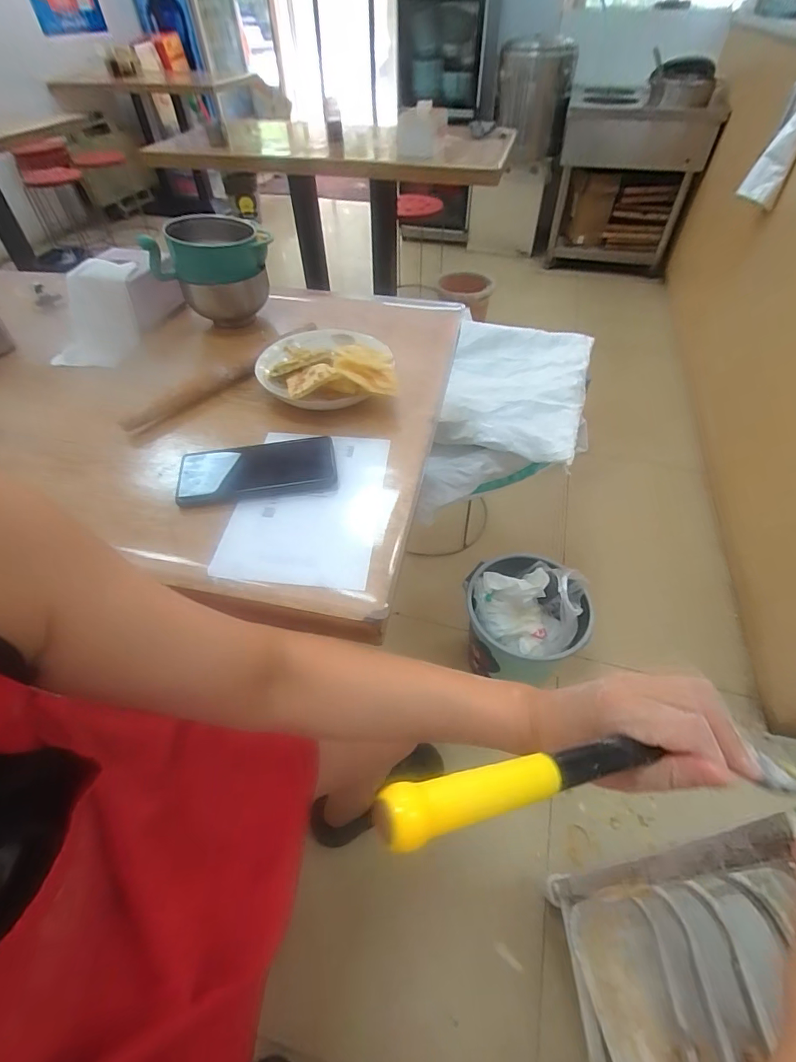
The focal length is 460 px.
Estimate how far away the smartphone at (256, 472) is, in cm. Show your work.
Edges: (176, 482), (336, 462)
Real size across the view ≈ 17.5 cm
Apparent size = √((336 − 176)² + (482 − 462)²) = 161 px
Depth = focal length × real size / apparent size = 460 × 17.5 / 161 = 50.0 cm
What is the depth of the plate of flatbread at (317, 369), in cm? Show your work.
Edges: (255, 377), (393, 358)
Real size across the view ≈ 18.2 cm
Apparent size = √((393 − 255)² + (377 − 358)²) = 139 px
Depth = focal length × real size / apparent size = 460 × 18.2 / 139 = 60.2 cm
